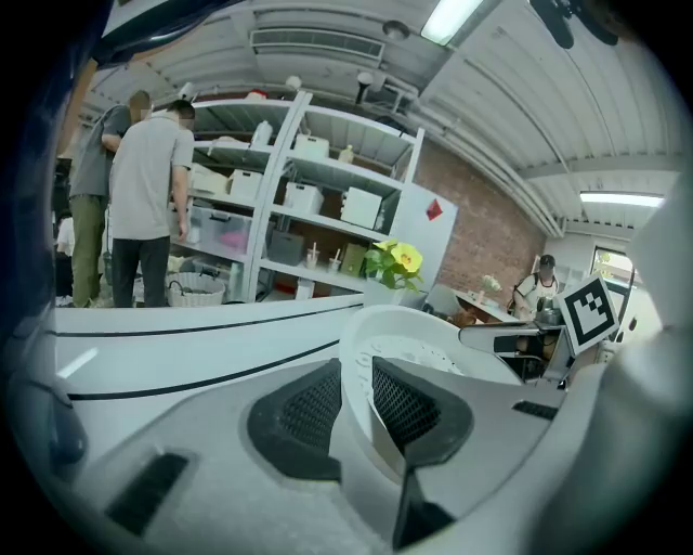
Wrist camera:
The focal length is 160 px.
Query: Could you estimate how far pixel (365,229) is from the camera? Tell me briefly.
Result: That's 1.16 metres.
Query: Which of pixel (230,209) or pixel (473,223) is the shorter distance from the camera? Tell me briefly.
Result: Pixel (230,209) is in front.
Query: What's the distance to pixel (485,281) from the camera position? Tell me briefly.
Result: 1.36 metres from the camera.
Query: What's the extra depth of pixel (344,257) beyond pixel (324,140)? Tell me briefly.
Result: It's 0.45 metres deeper.
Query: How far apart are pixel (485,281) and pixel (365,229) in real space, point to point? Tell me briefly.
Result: Just about 1.30 metres.
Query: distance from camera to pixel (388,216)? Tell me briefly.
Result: The depth is 1.31 metres.
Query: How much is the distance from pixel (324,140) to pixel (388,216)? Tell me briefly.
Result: Looks like 0.78 metres.
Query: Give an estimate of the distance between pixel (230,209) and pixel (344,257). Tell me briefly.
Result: Straight line: 1.21 metres.
